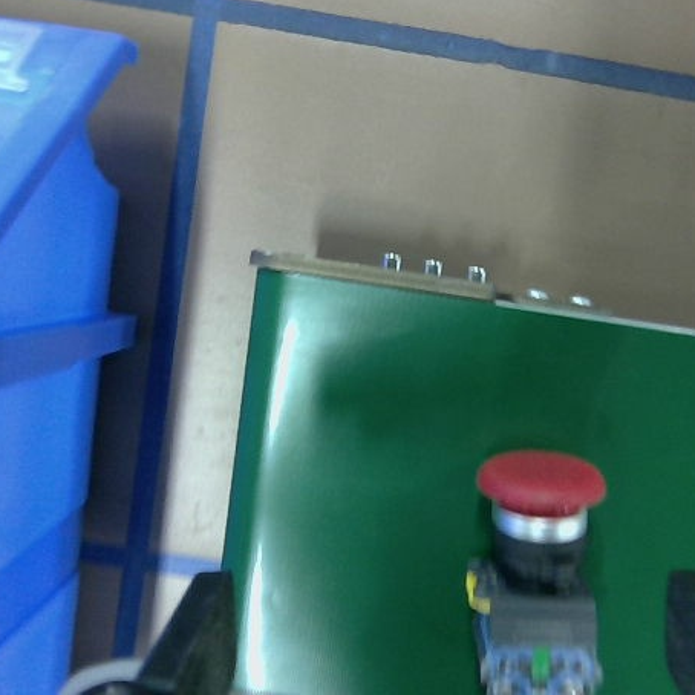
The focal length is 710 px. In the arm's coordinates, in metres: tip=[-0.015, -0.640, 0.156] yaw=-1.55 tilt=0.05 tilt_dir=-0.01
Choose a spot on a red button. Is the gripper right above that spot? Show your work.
Red button: pixel (531, 481)
Spot straight below the gripper: (440, 486)
Gap right in the picture ~ 0.030 m
Gap up in the picture ~ 0.002 m
Picture right, in the arm's axes = (cos(yaw), sin(yaw)) = (cos(-1.55), sin(-1.55)) = (0.021, -1.000)
Picture up, in the arm's axes = (-sin(yaw), cos(yaw)) = (1.000, 0.021)
Move = gap right * picture right + gap up * picture up = 0.030 * (0.021, -1.000) + 0.002 * (1.000, 0.021) = (0.003, -0.030) m
Target = tip + move = (-0.015, -0.640) + (0.003, -0.030) = (-0.012, -0.670) m
Distance to move = sqrt(0.003**2 + (-0.030)**2) = 0.030 m
Lined up (within 0.02 m)? 0.030 >= 0.02, so no
